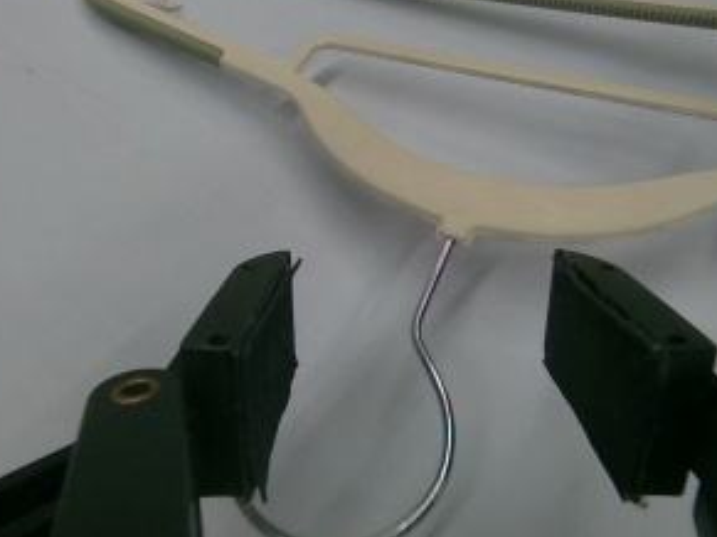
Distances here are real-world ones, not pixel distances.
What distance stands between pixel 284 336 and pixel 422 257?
7.9 centimetres

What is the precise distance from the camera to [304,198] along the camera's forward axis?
0.175m

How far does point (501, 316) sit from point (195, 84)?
0.472 feet

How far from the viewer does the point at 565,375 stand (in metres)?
0.093

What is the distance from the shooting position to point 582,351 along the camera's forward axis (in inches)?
3.43

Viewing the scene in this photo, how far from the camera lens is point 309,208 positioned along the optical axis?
173 mm

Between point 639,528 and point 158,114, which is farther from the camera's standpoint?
point 158,114

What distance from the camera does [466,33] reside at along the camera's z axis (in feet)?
0.716

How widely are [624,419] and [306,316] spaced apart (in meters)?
0.094

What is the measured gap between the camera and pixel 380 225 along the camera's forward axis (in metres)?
0.169

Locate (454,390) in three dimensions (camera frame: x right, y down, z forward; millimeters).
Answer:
(25, 32, 141)

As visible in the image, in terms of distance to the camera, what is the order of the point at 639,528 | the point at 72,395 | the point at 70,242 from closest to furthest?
the point at 639,528
the point at 72,395
the point at 70,242

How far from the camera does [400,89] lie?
201mm

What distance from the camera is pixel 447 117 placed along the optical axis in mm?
193

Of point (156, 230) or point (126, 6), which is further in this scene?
point (126, 6)

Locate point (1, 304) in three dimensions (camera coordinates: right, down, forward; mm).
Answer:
(-105, 10, 158)

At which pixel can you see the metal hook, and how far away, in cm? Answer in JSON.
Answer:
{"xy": [449, 429], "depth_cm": 13.5}

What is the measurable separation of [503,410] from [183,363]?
0.094 meters
